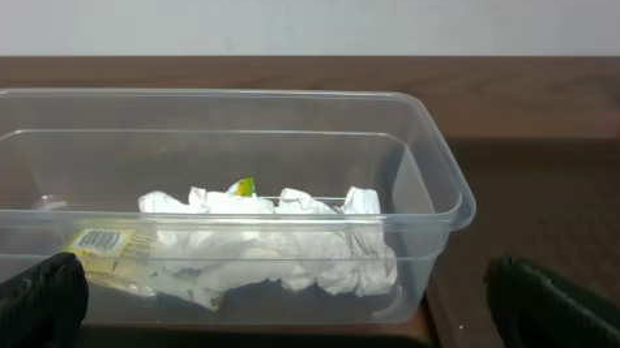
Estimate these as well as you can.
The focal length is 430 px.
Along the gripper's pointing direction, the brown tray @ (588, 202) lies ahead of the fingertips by 8.6 in.
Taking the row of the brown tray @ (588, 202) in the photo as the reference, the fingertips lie below it.
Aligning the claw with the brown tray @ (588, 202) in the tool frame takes 10.0 in to the right and 5.6 in down.
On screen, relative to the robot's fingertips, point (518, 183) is higher.
